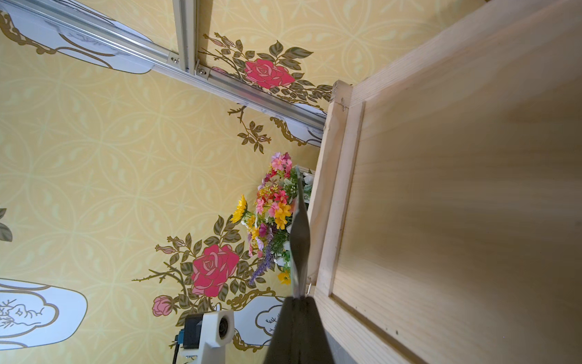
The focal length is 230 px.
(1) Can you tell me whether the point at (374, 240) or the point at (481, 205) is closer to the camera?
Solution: the point at (481, 205)
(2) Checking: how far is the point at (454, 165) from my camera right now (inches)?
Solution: 4.3 in
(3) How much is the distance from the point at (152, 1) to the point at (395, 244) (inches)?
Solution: 20.2 in
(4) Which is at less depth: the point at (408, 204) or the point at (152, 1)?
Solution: the point at (408, 204)
